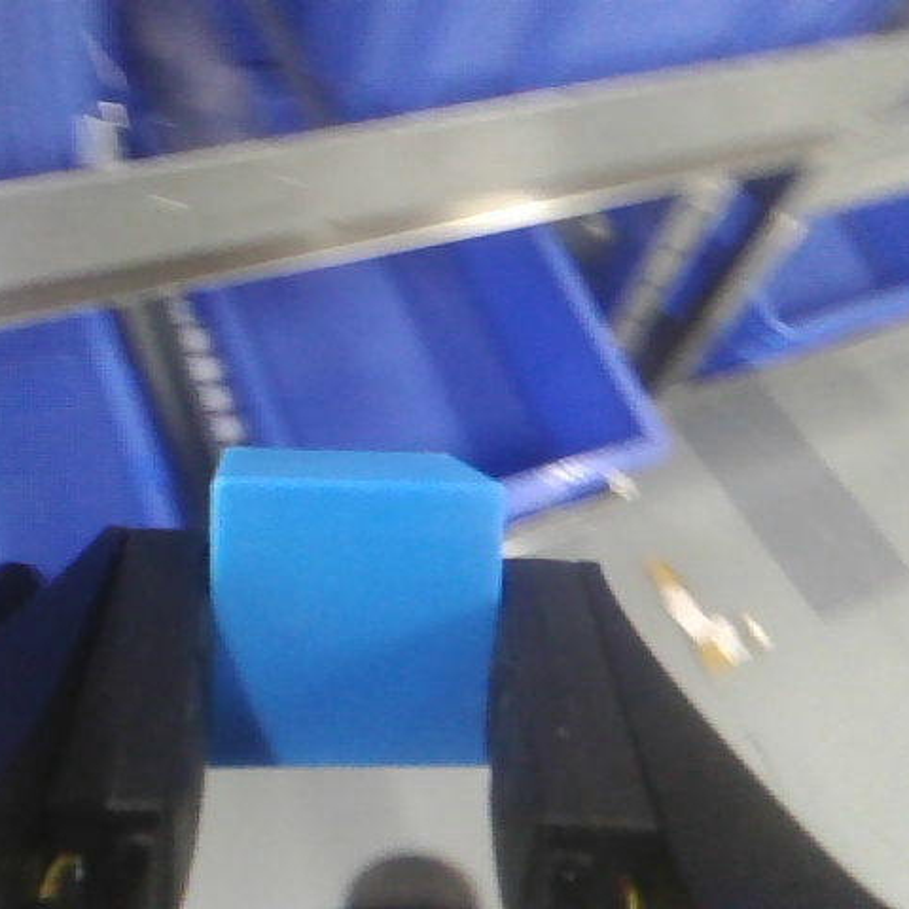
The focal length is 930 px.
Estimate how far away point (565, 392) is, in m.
0.98
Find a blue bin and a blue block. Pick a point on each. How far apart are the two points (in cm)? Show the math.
Blue bin: pixel (470, 351), depth ≈ 103.7 cm
Blue block: pixel (356, 559), depth ≈ 10.4 cm
Gap across the image ≈ 17.3 cm
Depth gap = 103.7 − 10.4 = 93.3 cm
Distance = √(gap across the image² + depth gap²) = √(17.3² + 93.3²) = 94.9 cm
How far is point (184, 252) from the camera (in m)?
0.48
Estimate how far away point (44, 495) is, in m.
0.86
